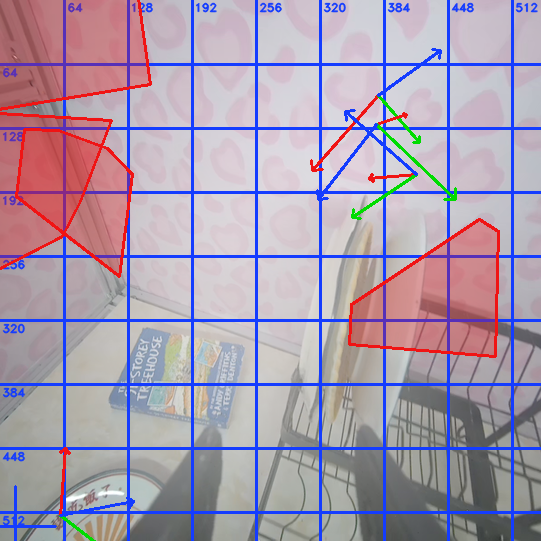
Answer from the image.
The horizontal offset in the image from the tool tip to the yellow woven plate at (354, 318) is 5.7 cm right.
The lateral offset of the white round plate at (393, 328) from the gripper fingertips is 7.5 cm right.
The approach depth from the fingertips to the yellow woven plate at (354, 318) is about 13.5 cm.
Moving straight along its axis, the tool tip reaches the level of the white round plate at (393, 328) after 10.4 cm.
